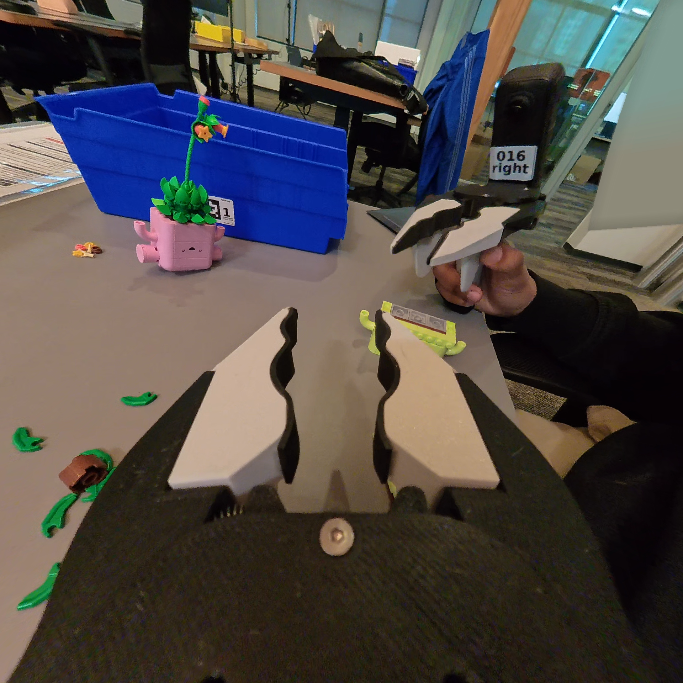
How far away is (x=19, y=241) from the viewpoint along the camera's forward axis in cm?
27.2

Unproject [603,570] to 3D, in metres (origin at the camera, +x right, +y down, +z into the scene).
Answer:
(0.046, 0.040, 0.050)

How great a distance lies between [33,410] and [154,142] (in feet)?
0.827

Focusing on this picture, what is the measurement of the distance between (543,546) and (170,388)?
211 millimetres

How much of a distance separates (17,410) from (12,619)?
0.351 ft

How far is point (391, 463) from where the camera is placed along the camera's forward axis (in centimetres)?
7.3

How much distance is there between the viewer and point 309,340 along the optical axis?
25.5cm

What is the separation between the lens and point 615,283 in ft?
7.446

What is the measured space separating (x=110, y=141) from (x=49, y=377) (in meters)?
0.234

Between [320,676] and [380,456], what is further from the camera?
[380,456]

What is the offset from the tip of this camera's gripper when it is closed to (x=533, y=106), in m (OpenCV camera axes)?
(0.148, -0.167, 0.069)

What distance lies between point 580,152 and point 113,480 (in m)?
4.270

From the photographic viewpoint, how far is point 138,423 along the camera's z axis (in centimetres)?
17.7

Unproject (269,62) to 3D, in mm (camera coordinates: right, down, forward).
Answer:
(-310, -1198, 1229)

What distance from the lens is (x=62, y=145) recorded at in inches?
17.43

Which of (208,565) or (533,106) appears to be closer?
(208,565)

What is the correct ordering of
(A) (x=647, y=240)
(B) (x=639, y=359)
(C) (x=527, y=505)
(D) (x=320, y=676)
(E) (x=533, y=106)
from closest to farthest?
(D) (x=320, y=676) < (C) (x=527, y=505) < (E) (x=533, y=106) < (B) (x=639, y=359) < (A) (x=647, y=240)

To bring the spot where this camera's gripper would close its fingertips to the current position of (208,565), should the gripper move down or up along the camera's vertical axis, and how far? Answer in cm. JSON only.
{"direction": "down", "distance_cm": 5.1}

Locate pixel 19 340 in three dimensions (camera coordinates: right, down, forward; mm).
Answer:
(-224, -1, 200)

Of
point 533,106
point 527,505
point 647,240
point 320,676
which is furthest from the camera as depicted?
point 647,240

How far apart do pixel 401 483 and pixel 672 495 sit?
0.750 ft

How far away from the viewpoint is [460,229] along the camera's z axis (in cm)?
20.3

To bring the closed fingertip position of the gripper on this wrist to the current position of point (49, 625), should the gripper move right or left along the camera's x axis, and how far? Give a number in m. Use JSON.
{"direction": "left", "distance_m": 0.044}

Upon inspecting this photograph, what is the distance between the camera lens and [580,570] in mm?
50

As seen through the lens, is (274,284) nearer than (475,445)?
No

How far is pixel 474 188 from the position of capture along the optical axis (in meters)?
0.272

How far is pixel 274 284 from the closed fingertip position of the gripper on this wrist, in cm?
17.1
